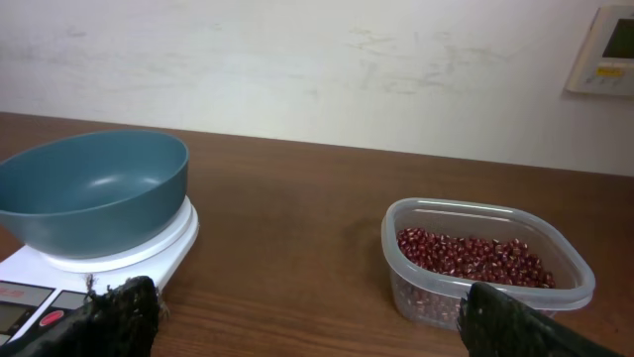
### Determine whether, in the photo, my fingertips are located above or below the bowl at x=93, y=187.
below

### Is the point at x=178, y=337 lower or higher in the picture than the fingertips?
lower

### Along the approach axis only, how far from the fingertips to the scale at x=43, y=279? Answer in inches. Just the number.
5.7

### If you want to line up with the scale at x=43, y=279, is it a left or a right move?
left

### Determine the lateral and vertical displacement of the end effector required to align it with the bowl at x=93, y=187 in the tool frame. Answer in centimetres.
25.3 left, 9.0 down

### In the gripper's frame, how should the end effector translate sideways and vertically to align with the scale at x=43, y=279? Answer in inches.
9.5 left, 5.0 down

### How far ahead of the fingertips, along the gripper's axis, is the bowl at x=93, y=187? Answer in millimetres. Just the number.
253

